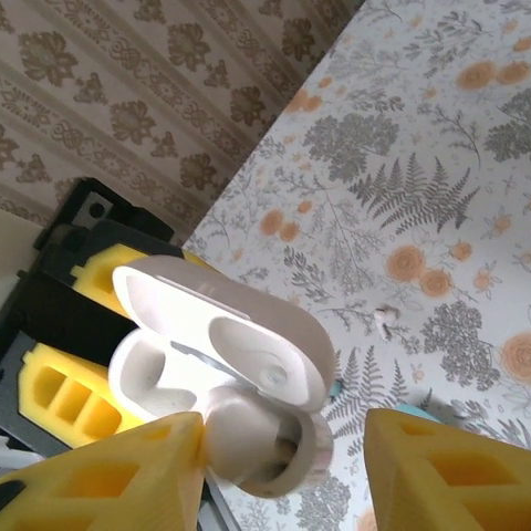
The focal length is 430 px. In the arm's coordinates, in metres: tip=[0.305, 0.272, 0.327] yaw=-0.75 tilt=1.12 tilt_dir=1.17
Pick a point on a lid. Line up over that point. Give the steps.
Lid: at (266, 343)
Going straight down, the gripper lands at: (285, 429)
Offset right in the picture ≈ 0.008 m (measured parallel to the ground, though from here the point appears left of the landing spot)
Offset up in the picture ≈ 0.012 m
Picture right, in the arm's axes = (cos(yaw), sin(yaw)) = (cos(-0.75), sin(-0.75)) = (0.732, -0.682)
Picture up, in the arm's axes = (-sin(yaw), cos(yaw)) = (0.682, 0.732)
Move = offset right × picture right + offset up × picture up = 0.008 × (0.732, -0.682) + 0.012 × (0.682, 0.732) = (0.014, 0.003) m
Target = tip + move = (0.305, 0.272) + (0.014, 0.003) = (0.319, 0.275) m
Length of the move = √(0.014² + 0.003²) = 0.014 m
Lined up before the move (within 0.02 m)? 0.014 < 0.02, so yes
